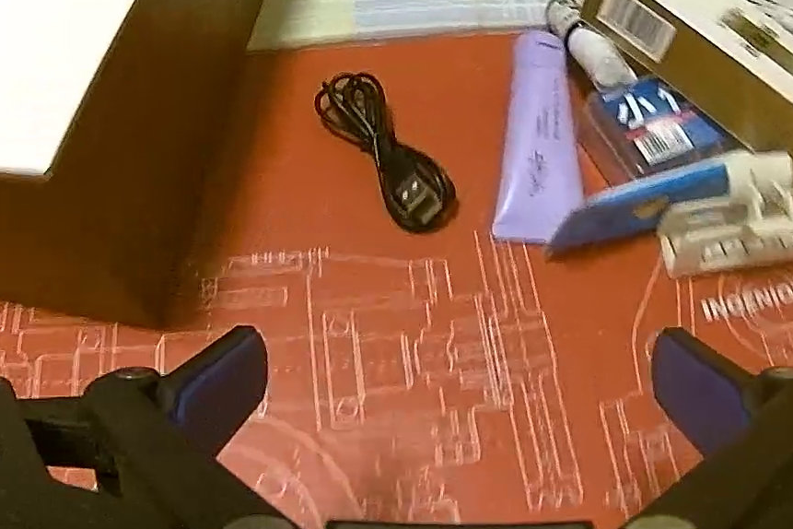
Does the purple tube have a width smaller than 2 cm?
(a) No (b) Yes
Answer:
a
Give the horizontal direction the purple tube has to move in to be centred in the image.
(a) left (b) right
Answer:
a
